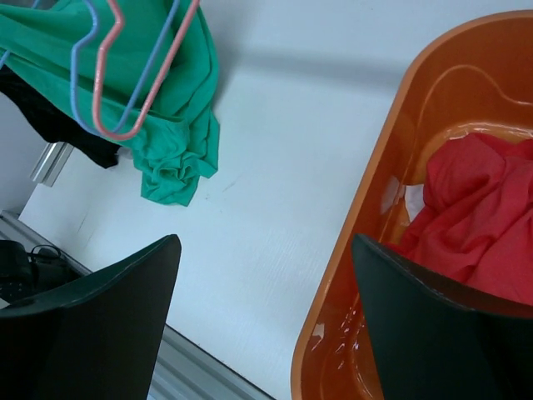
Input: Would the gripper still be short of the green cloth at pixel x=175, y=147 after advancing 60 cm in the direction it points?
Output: no
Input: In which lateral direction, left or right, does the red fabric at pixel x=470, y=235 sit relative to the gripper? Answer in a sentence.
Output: In this image, the red fabric sits on the gripper's right.
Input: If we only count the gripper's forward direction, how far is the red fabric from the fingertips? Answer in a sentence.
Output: Along where the gripper points, the separation between its tips and the red fabric is 4.7 cm.
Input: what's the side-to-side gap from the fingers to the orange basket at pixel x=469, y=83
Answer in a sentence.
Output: Centering the tool tip on the orange basket calls for a sideways translation of 20.5 cm right.
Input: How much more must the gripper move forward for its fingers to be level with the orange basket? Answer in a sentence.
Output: In the gripper's forward direction, the gap from the tips to the orange basket measures 21.9 cm.
